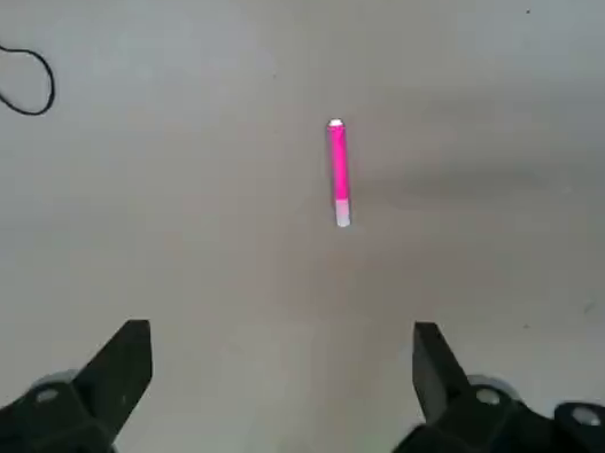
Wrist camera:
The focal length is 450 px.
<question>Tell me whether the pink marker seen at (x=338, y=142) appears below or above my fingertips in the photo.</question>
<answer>above</answer>
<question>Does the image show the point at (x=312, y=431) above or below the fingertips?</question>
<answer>below</answer>
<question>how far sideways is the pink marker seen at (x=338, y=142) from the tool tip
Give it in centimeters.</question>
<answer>4 to the right</answer>
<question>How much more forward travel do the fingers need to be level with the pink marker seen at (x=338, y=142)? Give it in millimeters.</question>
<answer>390</answer>
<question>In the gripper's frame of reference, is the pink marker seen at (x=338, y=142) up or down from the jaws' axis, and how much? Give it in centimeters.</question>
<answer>5 up</answer>
